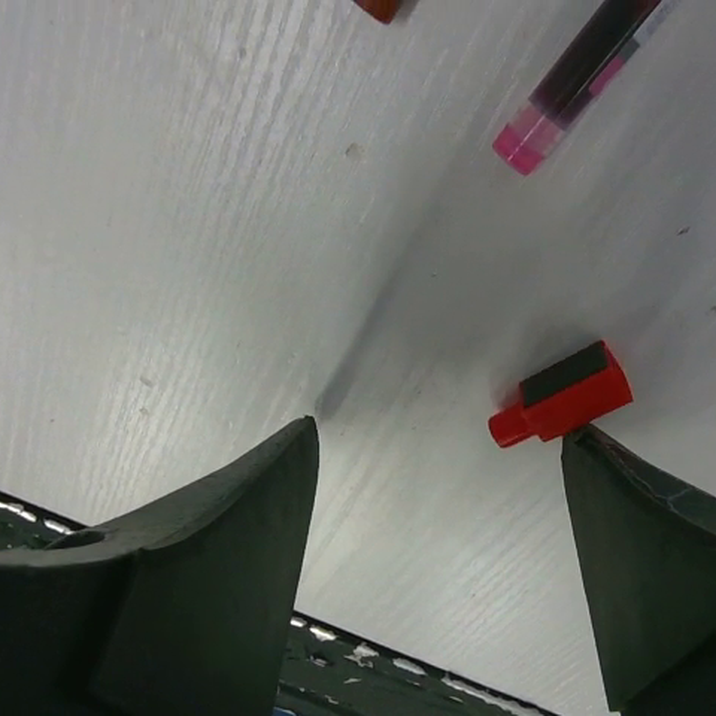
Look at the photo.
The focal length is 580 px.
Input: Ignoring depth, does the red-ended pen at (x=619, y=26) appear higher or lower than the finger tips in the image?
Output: higher
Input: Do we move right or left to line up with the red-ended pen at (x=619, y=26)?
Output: right
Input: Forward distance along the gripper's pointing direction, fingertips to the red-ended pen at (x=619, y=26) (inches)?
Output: 0.9
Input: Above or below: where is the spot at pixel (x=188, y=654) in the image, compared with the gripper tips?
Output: below
